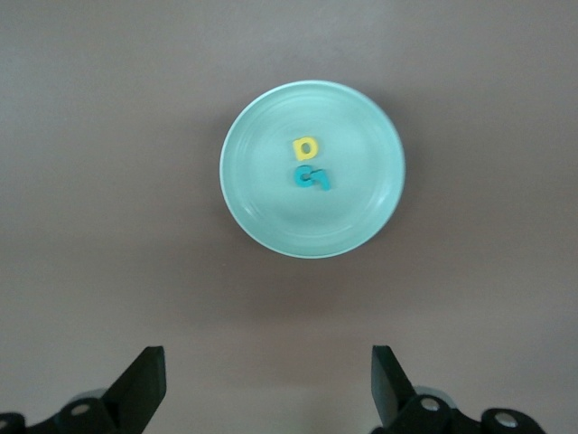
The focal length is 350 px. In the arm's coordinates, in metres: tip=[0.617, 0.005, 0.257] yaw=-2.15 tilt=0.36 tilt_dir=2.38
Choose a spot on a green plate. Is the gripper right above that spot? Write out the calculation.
Green plate: pixel (360, 207)
Spot straight below the gripper: (297, 178)
Gap right in the image ~ 0.073 m
Gap up in the image ~ -0.035 m
Image right, in the arm's axes = (cos(yaw), sin(yaw)) = (cos(-2.15), sin(-2.15)) = (-0.547, -0.837)
Image up, in the arm's axes = (-sin(yaw), cos(yaw)) = (0.837, -0.547)
Move = gap right * image right + gap up * image up = 0.073 * (-0.547, -0.837) + (-0.035) * (0.837, -0.547) = (-0.069, -0.042) m
Target = tip + move = (0.617, 0.005) + (-0.069, -0.042) = (0.548, -0.037) m
Length of the move = sqrt((-0.069)**2 + (-0.042)**2) = 0.081 m
Lined up (within 0.02 m)? 0.081 >= 0.02, so no
